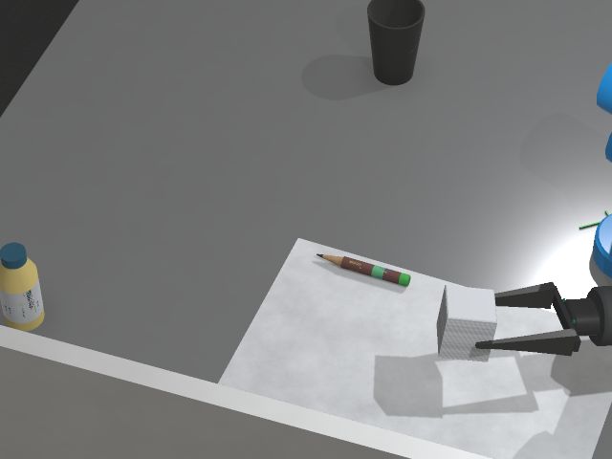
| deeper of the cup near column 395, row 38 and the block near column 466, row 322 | cup |
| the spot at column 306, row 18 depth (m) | 2.47 |
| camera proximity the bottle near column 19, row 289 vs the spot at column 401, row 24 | bottle near column 19, row 289 |
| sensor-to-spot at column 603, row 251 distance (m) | 2.12 |
